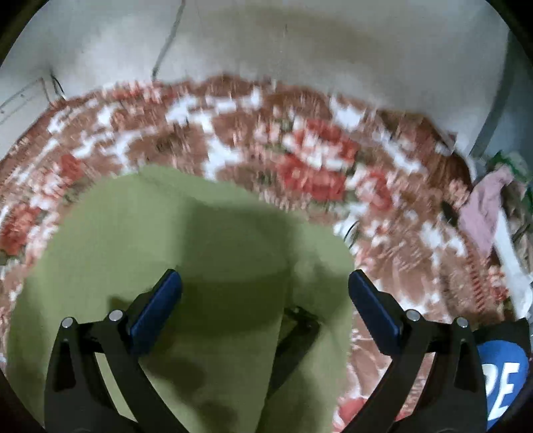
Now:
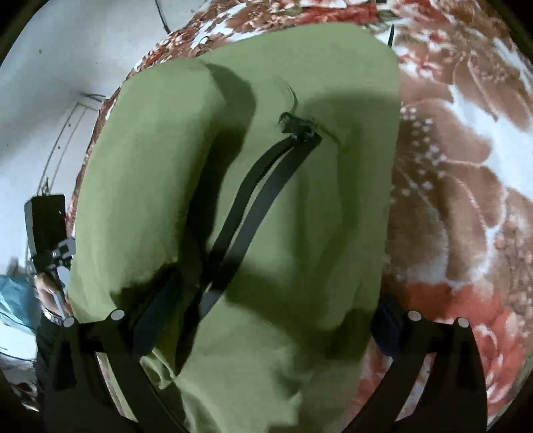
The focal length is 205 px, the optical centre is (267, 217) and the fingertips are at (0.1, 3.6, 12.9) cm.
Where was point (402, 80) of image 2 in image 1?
[349, 278]
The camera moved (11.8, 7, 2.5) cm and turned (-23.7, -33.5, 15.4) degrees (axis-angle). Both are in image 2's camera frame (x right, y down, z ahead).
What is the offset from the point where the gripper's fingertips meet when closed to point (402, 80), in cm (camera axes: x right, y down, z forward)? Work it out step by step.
Match in image 1: (349, 278)
Lens distortion: too large to triangulate
Estimated depth ≈ 12.1 cm
Right of the camera ≈ 12.1 cm
Down from the camera ≈ -12.1 cm
From the fingertips = (right, down, depth) − fingertips = (12.1, -12.1, 12.1) − (0.1, 3.6, 12.9) = (12.0, -15.7, -0.8) cm
Would the fingertips close on that exact spot? no
